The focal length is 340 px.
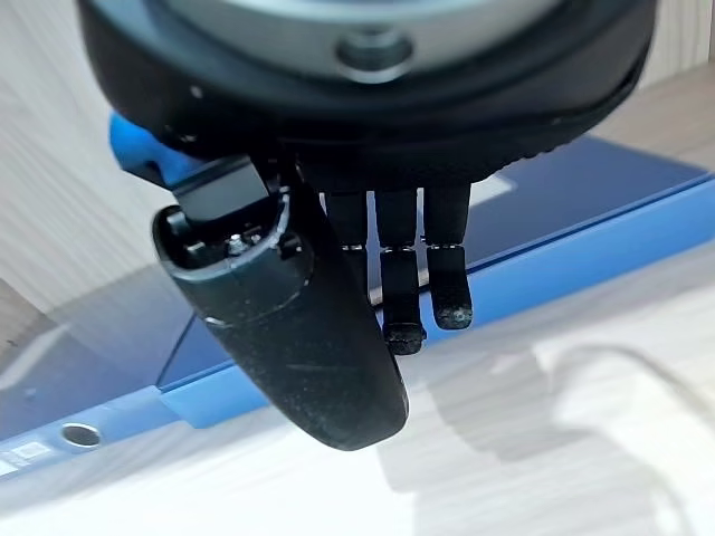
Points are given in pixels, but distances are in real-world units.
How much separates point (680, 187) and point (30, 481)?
0.455 metres

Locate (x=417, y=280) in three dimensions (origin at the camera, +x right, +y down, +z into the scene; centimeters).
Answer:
(2.5, 0.1, 13.8)

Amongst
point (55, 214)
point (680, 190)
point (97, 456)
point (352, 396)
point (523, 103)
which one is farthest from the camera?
point (55, 214)

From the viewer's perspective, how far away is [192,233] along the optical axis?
61mm

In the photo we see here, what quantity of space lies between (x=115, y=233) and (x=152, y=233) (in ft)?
1.441

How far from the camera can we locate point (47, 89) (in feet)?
1.080

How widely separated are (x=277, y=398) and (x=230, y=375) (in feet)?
0.485

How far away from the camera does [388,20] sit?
0.141ft

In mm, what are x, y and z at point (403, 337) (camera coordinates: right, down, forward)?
(18, 23, 128)

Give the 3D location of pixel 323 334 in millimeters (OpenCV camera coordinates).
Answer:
(-6, 11, 65)

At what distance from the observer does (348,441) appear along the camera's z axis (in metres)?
0.084

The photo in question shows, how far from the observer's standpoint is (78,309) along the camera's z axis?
41.5cm

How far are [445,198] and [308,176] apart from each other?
0.068m

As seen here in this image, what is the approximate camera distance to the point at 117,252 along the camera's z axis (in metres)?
0.431

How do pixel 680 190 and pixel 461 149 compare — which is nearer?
pixel 461 149

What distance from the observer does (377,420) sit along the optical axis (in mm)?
82

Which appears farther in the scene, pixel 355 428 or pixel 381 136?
pixel 355 428

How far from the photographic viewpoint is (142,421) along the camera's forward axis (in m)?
0.235

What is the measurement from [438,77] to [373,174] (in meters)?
0.025

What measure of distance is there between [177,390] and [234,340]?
178 mm

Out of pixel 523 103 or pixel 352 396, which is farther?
pixel 352 396

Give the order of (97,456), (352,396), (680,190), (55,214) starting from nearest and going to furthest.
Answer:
(352,396)
(680,190)
(97,456)
(55,214)

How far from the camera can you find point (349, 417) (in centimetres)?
7.8
